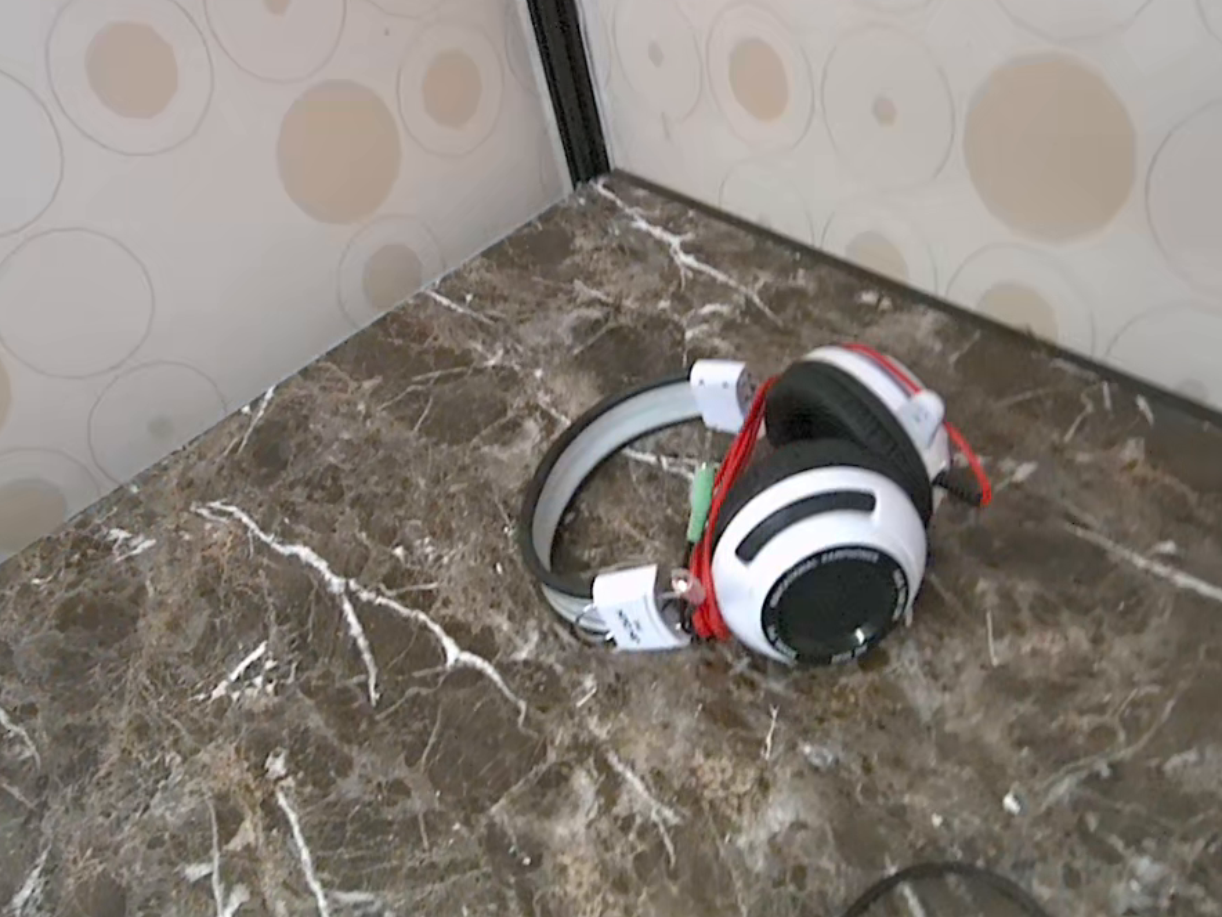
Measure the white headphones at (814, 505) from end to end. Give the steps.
True size ≈ 24.4 cm
Opposite edges: (521, 541), (989, 485)
Apparent size = √((989 − 521)² + (541 − 485)²) = 471 px
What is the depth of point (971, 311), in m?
0.63
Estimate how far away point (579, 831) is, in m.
0.42
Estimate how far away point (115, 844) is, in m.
0.47
